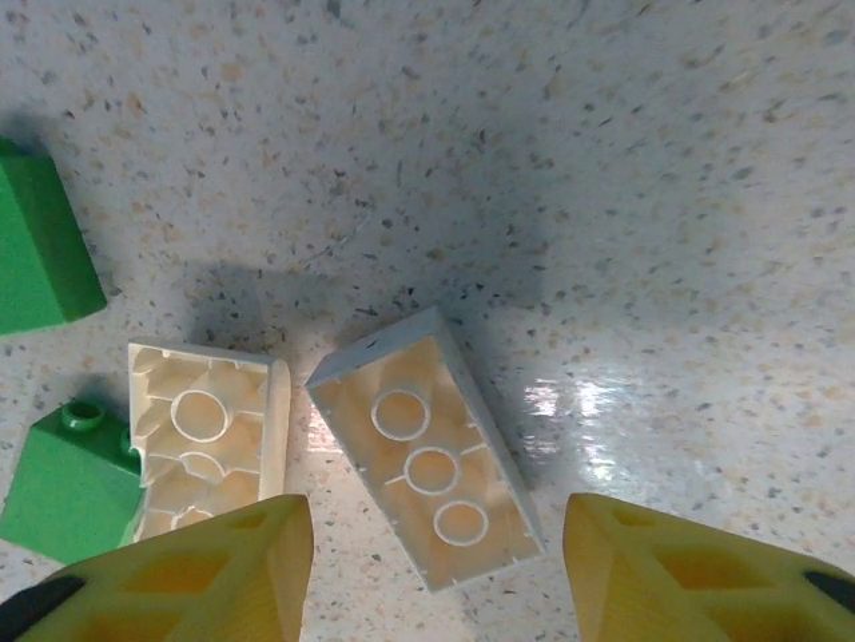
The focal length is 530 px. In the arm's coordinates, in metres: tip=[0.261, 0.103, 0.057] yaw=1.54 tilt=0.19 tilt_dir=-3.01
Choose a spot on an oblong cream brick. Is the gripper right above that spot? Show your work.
Oblong cream brick: at (428, 462)
Spot straight below the gripper: (440, 448)
Error right in the image ≈ -0.003 m
Error up in the image ≈ -0.004 m
Image right, in the arm's axes = (cos(yaw), sin(yaw)) = (cos(1.54), sin(1.54)) = (0.031, 1.000)
Image up, in the arm's axes = (-sin(yaw), cos(yaw)) = (-1.000, 0.031)
Move = error right × image right + error up × image up = -0.003 × (0.031, 1.000) + (-0.004) × (-1.000, 0.031) = (0.004, -0.003) m
Goal = tip + move = (0.261, 0.103) + (0.004, -0.003) = (0.265, 0.100) m
Distance to move = √(0.004² + (-0.003)²) = 0.005 m
Lined up (within 0.02 m)? 0.005 < 0.02, so yes
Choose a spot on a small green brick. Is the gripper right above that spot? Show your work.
Small green brick: at (60, 488)
Spot straight below the gripper: (440, 448)
Error right in the image ≈ -0.099 m
Error up in the image ≈ -0.017 m
Image right, in the arm's axes = (cos(yaw), sin(yaw)) = (cos(1.54), sin(1.54)) = (0.031, 1.000)
Image up, in the arm's axes = (-sin(yaw), cos(yaw)) = (-1.000, 0.031)
Move = error right × image right + error up × image up = -0.099 × (0.031, 1.000) + (-0.017) × (-1.000, 0.031) = (0.014, -0.100) m
Goal = tip + move = (0.261, 0.103) + (0.014, -0.100) = (0.275, 0.003) m
Distance to move = √(0.014² + (-0.100)²) = 0.101 m
Lined up (within 0.02 m)? 0.101 ≥ 0.02, so no
